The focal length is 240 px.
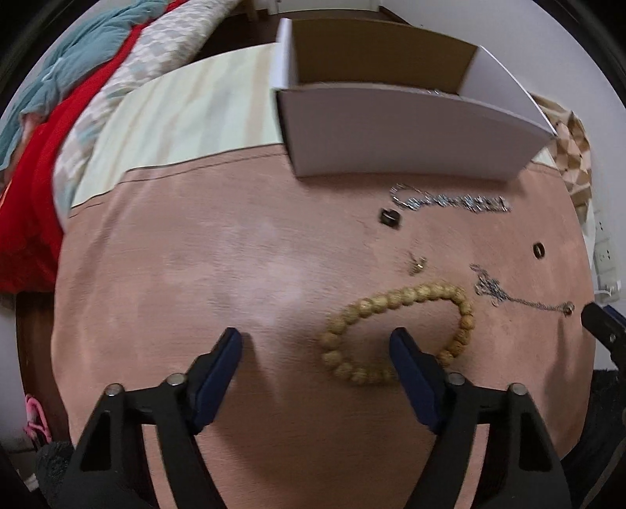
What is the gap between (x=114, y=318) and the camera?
12.5 cm

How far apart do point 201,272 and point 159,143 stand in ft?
0.446

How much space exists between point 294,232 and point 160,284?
9.3 centimetres

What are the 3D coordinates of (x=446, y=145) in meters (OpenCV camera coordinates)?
(0.077, -0.071, 0.113)

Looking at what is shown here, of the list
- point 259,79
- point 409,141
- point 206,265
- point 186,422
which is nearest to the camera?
point 186,422

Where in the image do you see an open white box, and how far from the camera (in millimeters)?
[391, 129], 105 millimeters

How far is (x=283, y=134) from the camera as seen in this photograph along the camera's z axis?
10.8 cm

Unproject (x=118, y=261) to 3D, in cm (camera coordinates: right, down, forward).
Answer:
(-14.8, -0.3, 13.5)

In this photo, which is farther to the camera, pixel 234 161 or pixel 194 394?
pixel 234 161

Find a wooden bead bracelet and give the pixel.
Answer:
(394, 299)

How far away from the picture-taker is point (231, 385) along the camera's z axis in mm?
116

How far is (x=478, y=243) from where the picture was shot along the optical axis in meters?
0.131

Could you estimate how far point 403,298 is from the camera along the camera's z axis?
4.86 inches

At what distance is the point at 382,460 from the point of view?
0.101 m

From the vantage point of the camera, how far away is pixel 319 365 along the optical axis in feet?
0.387

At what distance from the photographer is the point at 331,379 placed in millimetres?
116

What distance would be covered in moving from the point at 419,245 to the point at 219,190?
13.2 cm

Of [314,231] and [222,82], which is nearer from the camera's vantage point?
[314,231]

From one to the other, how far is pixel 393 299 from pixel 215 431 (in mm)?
129
